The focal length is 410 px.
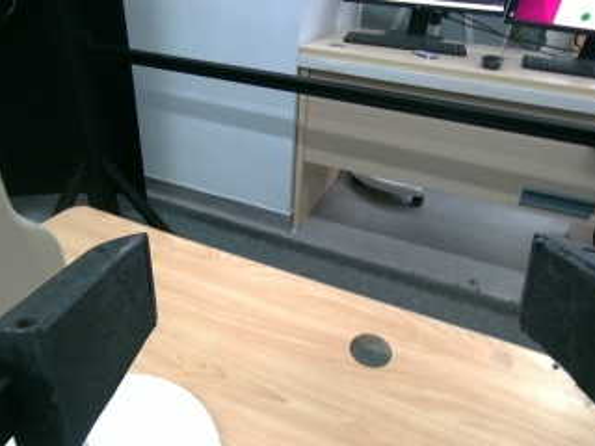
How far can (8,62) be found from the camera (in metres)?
1.479

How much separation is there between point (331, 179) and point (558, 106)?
1.109 metres

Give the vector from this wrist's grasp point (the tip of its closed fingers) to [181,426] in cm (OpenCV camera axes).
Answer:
(-11.7, 18.1, 25.8)

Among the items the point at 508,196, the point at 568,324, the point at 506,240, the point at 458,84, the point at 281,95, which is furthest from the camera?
the point at 506,240

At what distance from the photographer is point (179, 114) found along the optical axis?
1.682 m

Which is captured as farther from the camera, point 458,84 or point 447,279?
point 447,279

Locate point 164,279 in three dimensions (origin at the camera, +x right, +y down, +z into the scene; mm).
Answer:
(-182, 78, 557)

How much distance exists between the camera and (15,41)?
1454 millimetres

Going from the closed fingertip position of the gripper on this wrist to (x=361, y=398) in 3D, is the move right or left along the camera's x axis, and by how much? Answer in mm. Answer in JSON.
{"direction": "right", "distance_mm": 57}

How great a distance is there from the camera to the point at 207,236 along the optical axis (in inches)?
66.03

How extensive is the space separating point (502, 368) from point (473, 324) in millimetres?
959

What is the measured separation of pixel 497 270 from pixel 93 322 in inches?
68.55

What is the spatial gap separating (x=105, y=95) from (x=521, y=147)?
146.4 centimetres

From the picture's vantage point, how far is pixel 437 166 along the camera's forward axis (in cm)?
139.8

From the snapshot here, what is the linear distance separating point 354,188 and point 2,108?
155.6 centimetres

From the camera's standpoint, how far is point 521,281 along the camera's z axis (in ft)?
5.048

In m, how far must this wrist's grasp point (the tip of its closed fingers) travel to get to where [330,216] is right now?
1.761

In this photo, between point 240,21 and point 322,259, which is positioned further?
point 322,259

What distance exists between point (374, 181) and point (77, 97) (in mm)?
1293

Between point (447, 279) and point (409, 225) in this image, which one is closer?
point (447, 279)

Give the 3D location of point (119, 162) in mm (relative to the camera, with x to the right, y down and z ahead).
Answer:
(-738, -251, 1687)

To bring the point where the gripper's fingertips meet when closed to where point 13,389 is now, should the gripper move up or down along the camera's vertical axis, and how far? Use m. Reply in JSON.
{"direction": "down", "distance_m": 0.018}

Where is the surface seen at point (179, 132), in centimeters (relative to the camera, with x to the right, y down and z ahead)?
(-50.2, -38.4, 172.6)

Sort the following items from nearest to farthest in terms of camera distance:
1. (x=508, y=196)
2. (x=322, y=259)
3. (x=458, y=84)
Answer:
(x=458, y=84) < (x=508, y=196) < (x=322, y=259)

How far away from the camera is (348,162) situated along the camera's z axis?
5.015ft

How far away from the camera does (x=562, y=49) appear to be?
4.622 ft

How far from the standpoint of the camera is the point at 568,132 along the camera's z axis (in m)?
0.898
